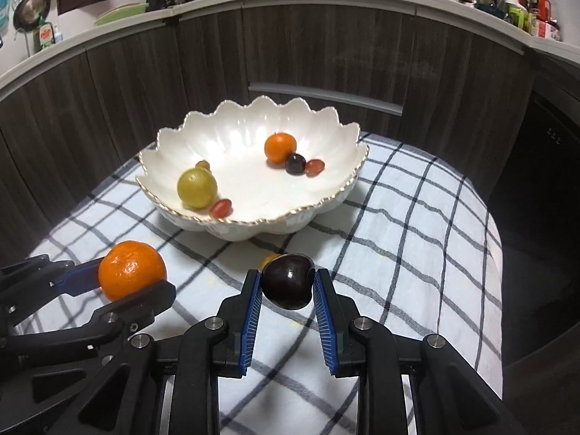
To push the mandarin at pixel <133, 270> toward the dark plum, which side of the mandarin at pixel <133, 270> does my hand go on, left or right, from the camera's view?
left
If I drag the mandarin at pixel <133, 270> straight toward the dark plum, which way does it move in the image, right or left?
right
